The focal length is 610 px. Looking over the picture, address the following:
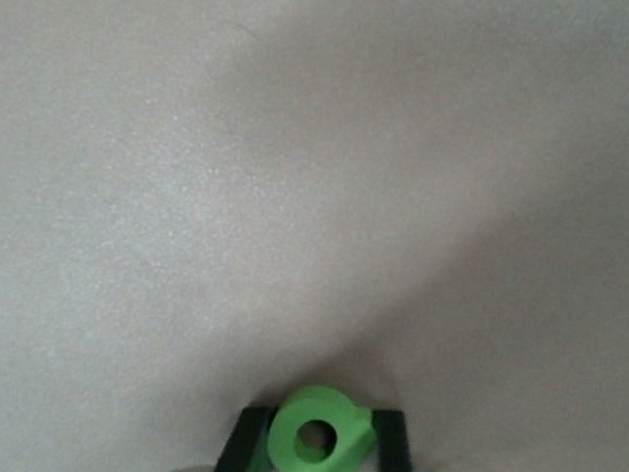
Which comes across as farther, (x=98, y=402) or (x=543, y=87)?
(x=98, y=402)

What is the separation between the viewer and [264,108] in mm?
145

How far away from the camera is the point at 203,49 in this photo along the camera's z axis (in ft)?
0.474

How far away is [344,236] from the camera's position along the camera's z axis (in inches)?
5.84

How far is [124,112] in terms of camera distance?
0.489ft

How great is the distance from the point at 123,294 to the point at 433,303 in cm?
7.8

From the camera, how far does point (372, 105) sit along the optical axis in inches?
5.61

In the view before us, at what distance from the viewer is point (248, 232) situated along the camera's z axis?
0.495 feet

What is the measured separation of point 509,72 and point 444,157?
0.024 m

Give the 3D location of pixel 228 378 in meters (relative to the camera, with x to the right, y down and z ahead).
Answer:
(-0.022, 0.037, 0.158)

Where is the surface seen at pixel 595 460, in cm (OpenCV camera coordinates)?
(7.2, 5.8, 15.1)

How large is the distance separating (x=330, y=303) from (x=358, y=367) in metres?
0.018

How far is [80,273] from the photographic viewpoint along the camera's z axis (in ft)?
0.516

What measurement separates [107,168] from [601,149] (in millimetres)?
119

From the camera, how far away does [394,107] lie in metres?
0.142

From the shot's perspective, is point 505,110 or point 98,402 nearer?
point 505,110

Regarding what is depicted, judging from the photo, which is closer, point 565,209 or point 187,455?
point 565,209

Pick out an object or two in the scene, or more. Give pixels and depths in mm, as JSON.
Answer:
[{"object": "green letter", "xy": [317, 442], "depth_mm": 157}]
